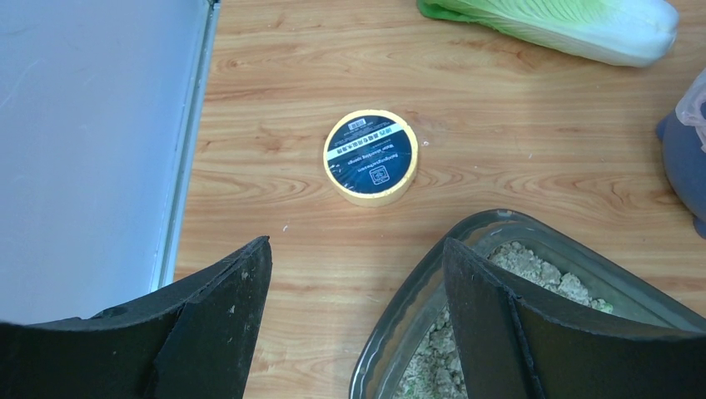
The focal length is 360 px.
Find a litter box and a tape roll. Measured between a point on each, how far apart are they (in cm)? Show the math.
Litter box: pixel (494, 228), depth ~ 30.8 cm
Tape roll: pixel (371, 149), depth ~ 40.1 cm
Gap in the image plane ~ 13.1 cm
Depth gap = 40.1 - 30.8 = 9.3 cm
Straight-line distance = sqrt(gap in the image plane**2 + depth gap**2) = sqrt(13.1**2 + 9.3**2) = 16.1 cm
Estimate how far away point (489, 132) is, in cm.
43.3
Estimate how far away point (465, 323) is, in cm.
11.8
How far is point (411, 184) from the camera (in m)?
0.426
